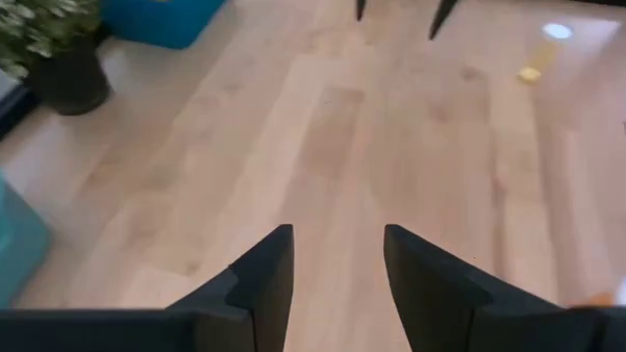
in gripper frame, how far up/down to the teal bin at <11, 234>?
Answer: It's 5.9 cm down.
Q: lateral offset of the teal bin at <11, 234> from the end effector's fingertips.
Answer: Estimate: 22.0 cm left.
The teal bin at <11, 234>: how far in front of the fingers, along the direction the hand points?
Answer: Around 11.0 cm to go.
